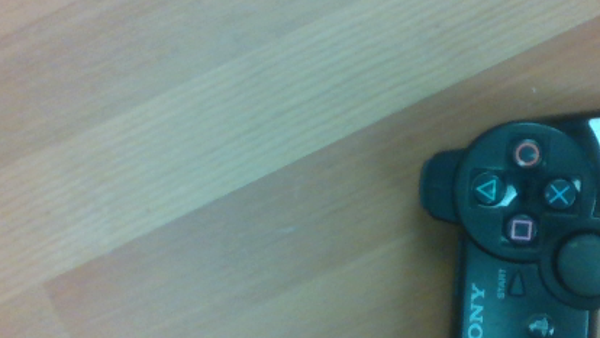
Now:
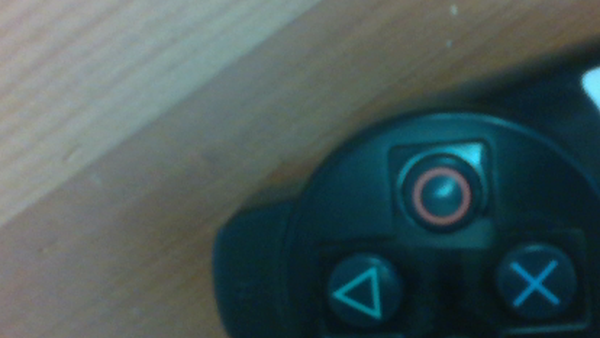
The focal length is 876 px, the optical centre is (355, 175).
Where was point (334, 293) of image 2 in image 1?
[476, 188]
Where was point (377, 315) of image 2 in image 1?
[493, 199]
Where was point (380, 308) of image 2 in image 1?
[494, 196]
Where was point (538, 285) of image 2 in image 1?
[560, 195]
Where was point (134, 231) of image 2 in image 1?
[367, 167]
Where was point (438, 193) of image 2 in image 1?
[525, 153]
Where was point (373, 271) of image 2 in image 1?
[494, 181]
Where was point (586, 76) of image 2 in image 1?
[591, 120]
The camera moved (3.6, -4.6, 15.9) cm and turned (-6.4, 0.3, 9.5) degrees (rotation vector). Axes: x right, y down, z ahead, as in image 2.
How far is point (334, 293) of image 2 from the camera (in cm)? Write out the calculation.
In image 1: (476, 188)
Lens distortion: small
Corrected for the turn = (476, 188) rotated by (6.4, -0.3, -9.5) degrees = (464, 70)
Shift in y = 70 - 293 = -223 px
Pixels from centre = 70 - 175 = -105 px
Depth = (focal length · move down - pixels from centre · move ahead) / shift = (876 · (-4.6) - (-105) · 15.9) / (-223) = (-4029.6 - (-1669.5)) / (-223) = -2360.1 / (-223) = 10.6 cm
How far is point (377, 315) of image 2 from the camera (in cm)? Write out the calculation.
In image 1: (493, 199)
Lens distortion: small
Corrected for the turn = (493, 199) rotated by (6.4, -0.3, -9.5) degrees = (483, 79)
Shift in y = 79 - 315 = -236 px
Pixels from centre = 79 - 175 = -96 px
Depth = (focal length · move down - pixels from centre · move ahead) / shift = (876 · (-4.6) - (-96) · 15.9) / (-236) = (-4029.6 - (-1526.4)) / (-236) = -2503.2 / (-236) = 10.6 cm
